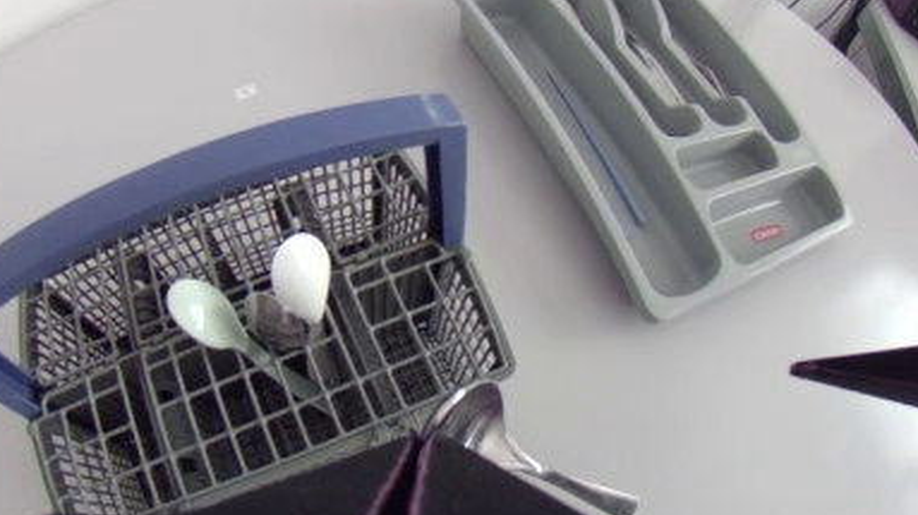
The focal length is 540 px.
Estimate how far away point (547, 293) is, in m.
0.38
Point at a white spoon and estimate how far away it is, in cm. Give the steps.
Location: (300, 264)
Endpoints: (300, 233), (300, 317)
Span in the image = 317 − 233 = 84 px
Physical span ≈ 3.3 cm
Distance = focal length × physical span ÷ span in the image = 540 × 3.3 ÷ 84 = 21.2 cm
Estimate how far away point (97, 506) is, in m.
0.19
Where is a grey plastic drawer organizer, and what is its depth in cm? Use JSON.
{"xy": [679, 149], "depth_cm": 39.7}
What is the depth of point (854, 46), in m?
0.97
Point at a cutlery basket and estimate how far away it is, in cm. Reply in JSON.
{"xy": [171, 425], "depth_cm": 20.8}
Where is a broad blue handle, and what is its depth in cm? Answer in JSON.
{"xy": [288, 144], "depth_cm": 15.2}
